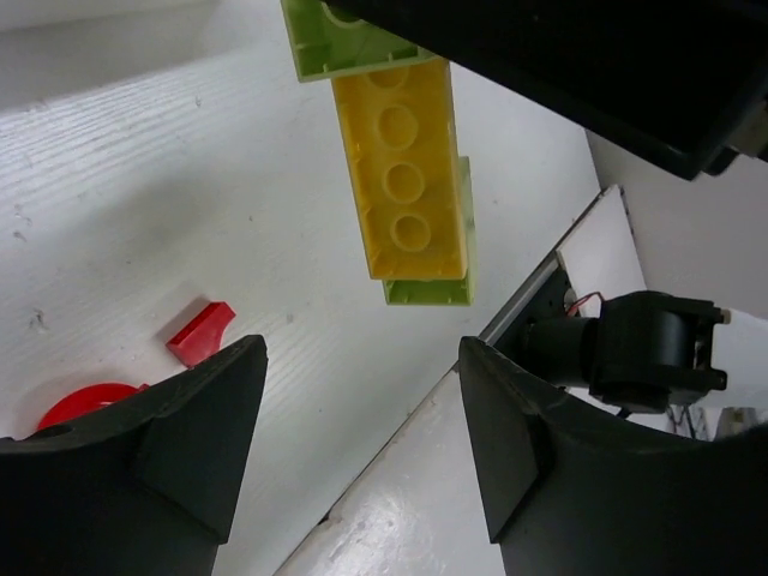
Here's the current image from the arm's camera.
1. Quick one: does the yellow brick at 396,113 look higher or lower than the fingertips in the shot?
In the shot, the yellow brick at 396,113 appears higher than the fingertips.
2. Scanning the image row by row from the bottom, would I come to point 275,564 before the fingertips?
Yes.
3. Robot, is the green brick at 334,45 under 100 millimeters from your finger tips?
yes
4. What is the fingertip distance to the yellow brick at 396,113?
Looks like 70 millimeters.
